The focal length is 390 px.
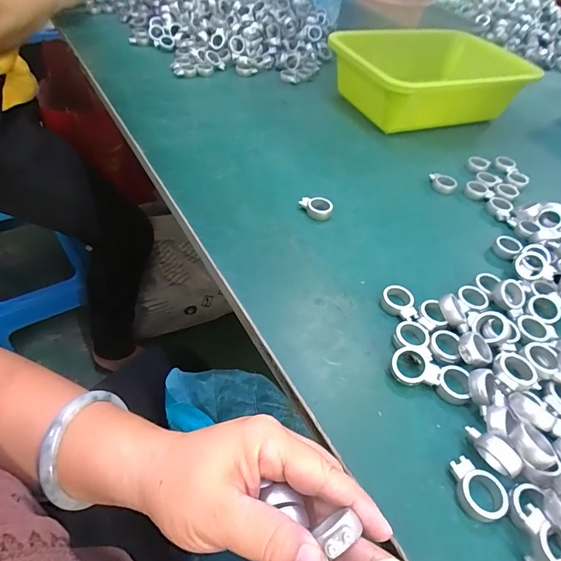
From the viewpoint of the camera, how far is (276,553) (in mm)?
168

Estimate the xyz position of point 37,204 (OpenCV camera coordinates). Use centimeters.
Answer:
(-44.6, -13.9, 71.3)

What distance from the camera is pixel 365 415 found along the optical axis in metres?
0.255

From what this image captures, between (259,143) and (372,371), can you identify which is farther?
(259,143)

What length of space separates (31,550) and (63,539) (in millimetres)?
30

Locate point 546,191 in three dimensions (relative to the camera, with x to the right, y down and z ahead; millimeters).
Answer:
(318, -106, 464)

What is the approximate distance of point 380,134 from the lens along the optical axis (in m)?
0.536

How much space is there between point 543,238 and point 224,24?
0.573m

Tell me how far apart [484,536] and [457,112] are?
0.509 metres

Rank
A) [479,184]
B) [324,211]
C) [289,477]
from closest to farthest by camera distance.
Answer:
[289,477], [324,211], [479,184]

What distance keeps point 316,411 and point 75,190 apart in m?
0.631

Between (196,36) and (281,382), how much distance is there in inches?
24.52

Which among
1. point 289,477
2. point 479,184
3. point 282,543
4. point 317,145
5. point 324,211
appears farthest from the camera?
point 317,145

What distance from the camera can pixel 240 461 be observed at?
0.631 ft

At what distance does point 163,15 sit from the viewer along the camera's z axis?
66.6 cm

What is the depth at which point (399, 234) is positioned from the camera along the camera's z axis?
0.389m

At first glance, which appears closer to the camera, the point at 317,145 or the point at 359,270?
the point at 359,270

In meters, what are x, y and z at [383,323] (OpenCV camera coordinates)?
(0.082, 0.034, 0.311)

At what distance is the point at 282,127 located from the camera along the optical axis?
52.5 cm

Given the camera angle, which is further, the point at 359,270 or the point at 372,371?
the point at 359,270

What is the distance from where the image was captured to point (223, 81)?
23.34 inches

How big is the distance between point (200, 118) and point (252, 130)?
0.069 m

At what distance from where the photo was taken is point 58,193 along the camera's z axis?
0.691m
